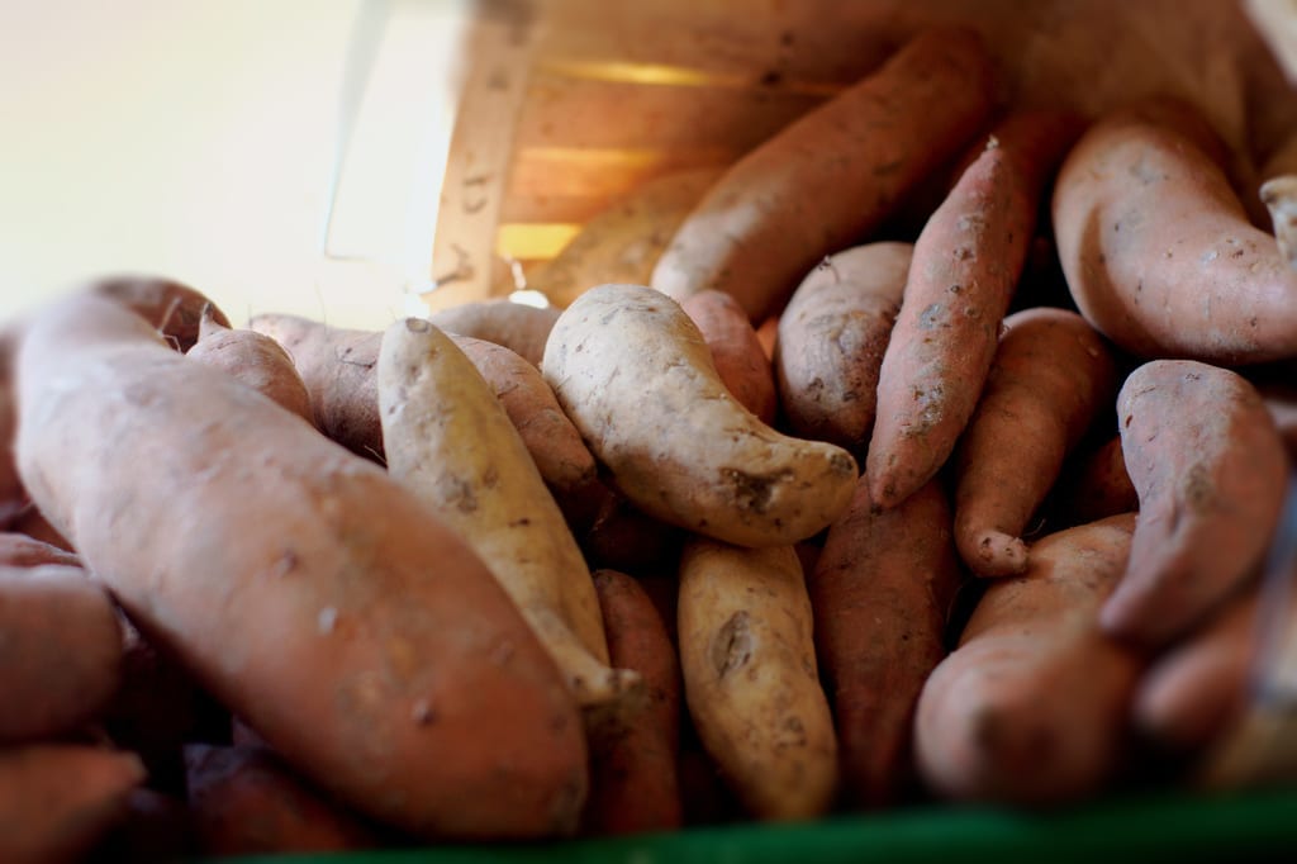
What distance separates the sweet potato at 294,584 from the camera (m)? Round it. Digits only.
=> 0.40
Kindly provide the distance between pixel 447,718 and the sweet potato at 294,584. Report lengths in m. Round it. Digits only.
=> 0.06
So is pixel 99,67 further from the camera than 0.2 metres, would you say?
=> yes
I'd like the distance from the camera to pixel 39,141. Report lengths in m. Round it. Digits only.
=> 0.42
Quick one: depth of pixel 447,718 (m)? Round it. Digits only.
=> 0.38
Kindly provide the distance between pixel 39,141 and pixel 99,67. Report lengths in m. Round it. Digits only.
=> 0.03
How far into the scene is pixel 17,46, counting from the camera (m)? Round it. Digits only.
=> 0.41
